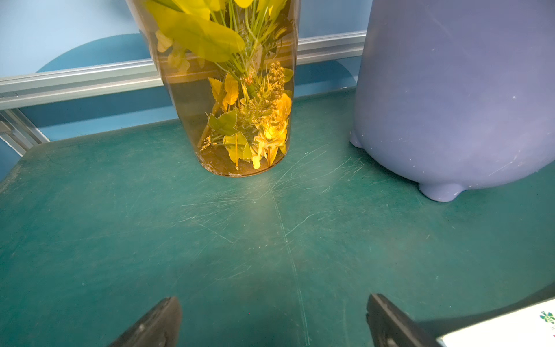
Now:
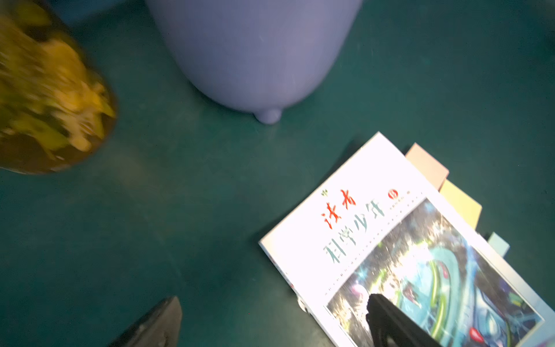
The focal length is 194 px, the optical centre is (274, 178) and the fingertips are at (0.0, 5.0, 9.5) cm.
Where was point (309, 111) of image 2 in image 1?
[494, 204]
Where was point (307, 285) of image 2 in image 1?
out of view
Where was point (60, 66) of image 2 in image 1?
[279, 109]
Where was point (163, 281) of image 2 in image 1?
[283, 317]
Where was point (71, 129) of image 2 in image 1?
[258, 151]
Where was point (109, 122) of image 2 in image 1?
[279, 156]
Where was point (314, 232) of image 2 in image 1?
out of view
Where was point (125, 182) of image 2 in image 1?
[275, 203]
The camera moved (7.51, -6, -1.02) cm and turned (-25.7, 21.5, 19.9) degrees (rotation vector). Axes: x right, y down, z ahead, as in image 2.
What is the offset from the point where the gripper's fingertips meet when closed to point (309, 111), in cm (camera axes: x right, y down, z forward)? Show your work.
In image 1: (494, 204)
Lens distortion: small
With the camera's turn undone = (494, 204) rotated by (25.7, -21.5, -19.9) degrees = (371, 66)
Shift in x = 371 - 309 = 62 px
Pixels from centre = 371 - 274 = 97 px
Depth = (focal length * move right - pixels from centre * move ahead) / shift = (194 * 7.51 - 97 * (-1.02)) / 62 = (1456.94 - (-98.94)) / 62 = 1555.88 / 62 = 25.1 cm
Right of the camera ≈ 4.4 cm
Down from the camera ≈ -8.2 cm
From the fingertips = (right, down, depth) - fingertips = (4.4, -8.2, 25.1) - (0.0, 5.0, 9.5) = (4.4, -13.2, 15.6) cm
Would closing now pinch that exact spot? no
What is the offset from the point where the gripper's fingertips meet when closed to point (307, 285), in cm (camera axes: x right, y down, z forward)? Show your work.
In image 1: out of view, so can't triangulate
Depth ≈ 18.3 cm
Right of the camera ≈ 3.0 cm
Down from the camera ≈ 9.4 cm
From the fingertips = (right, down, depth) - fingertips = (3.0, 9.4, 18.3) - (0.0, 5.0, 9.5) = (3.0, 4.4, 8.8) cm
Would closing now pinch that exact spot? no
